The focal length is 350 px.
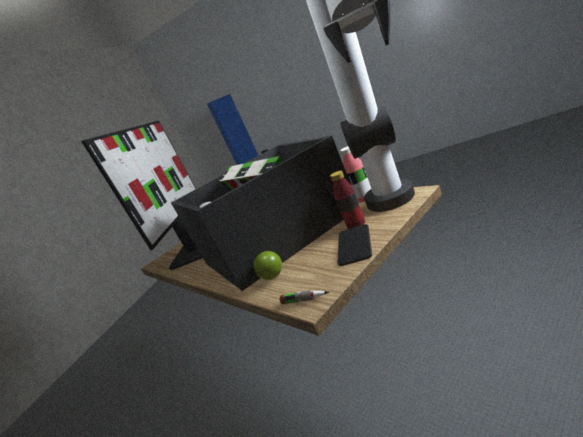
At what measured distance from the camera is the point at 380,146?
2.804 ft

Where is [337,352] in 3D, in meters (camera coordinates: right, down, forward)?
(0.238, 0.687, 1.790)

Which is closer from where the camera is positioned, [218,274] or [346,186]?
[346,186]

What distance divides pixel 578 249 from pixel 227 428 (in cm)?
193.3

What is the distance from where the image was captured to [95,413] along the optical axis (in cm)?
216.6

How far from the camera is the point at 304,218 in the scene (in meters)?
0.892

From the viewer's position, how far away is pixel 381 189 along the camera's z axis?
35.25 inches

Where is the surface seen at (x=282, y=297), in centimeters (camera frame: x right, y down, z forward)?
(-1.8, 15.8, 69.4)

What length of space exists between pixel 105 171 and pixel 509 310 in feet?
5.613

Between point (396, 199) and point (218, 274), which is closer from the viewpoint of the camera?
point (396, 199)

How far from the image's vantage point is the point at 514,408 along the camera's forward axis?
3.969ft

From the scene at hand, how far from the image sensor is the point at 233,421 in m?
1.666

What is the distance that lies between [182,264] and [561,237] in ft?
6.370

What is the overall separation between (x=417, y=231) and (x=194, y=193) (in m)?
1.931

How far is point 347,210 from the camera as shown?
33.89 inches

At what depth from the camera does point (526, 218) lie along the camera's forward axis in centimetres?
214.2
